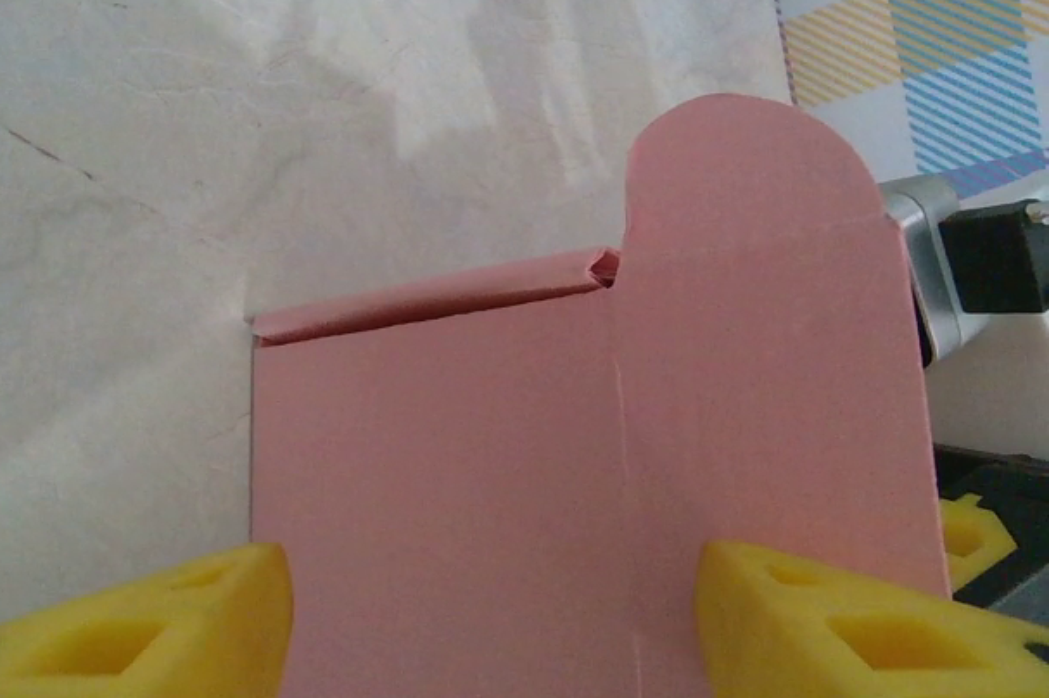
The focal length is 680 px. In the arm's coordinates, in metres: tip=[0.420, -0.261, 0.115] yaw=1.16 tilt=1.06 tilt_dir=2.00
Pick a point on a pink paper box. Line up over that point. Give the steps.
Pink paper box: pixel (505, 451)
Spot straight below the gripper: (170, 551)
Gap right in the picture ≈ 0.021 m
Gap up in the picture ≈ 0.019 m
Picture right, in the arm's axes = (cos(yaw), sin(yaw)) = (cos(1.16), sin(1.16)) = (0.399, 0.917)
Picture up, in the arm's axes = (-sin(yaw), cos(yaw)) = (-0.917, 0.399)
Move = gap right · picture right + gap up · picture up = 0.021 · (0.399, 0.917) + 0.019 · (-0.917, 0.399) = (-0.009, 0.027) m
Goal = tip + move = (0.420, -0.261) + (-0.009, 0.027) = (0.411, -0.234) m
Length of the move = √((-0.009)² + 0.027²) = 0.028 m
Already lined up (within 0.02 m)? 0.028 ≥ 0.02, so no
